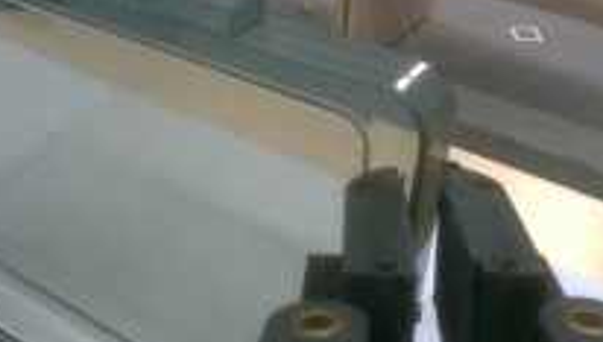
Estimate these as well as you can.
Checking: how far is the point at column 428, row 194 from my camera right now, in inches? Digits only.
4.5
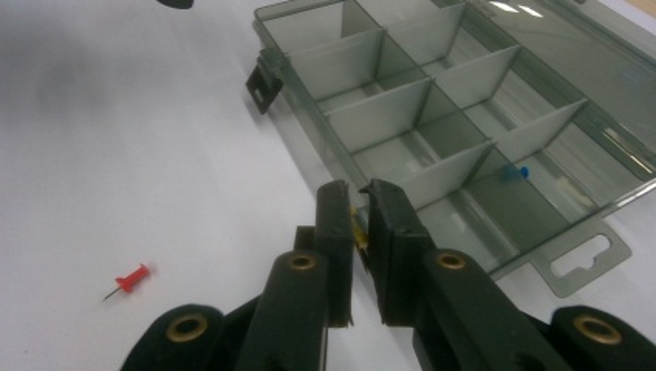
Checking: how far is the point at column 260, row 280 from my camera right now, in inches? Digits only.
6.4
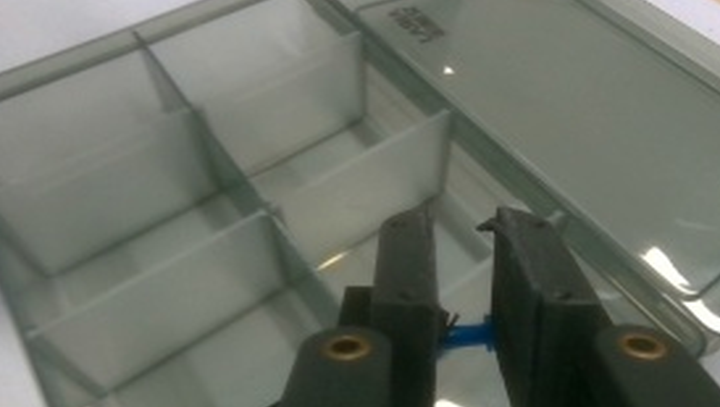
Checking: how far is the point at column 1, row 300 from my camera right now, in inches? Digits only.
7.6
